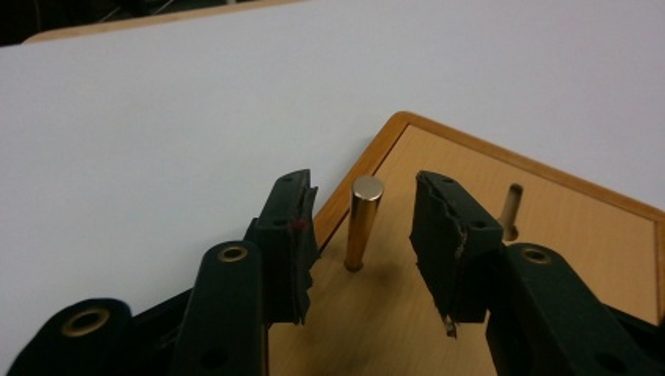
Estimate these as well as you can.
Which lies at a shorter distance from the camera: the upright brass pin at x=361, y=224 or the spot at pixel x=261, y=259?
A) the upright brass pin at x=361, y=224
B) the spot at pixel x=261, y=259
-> B
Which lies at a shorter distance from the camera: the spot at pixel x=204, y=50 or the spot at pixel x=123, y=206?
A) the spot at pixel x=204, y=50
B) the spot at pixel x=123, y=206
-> B
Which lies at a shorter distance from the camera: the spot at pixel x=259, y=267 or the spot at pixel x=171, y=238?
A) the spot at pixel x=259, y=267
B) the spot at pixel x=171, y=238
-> A
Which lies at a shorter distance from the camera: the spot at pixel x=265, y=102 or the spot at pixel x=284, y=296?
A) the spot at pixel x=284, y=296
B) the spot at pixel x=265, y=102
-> A
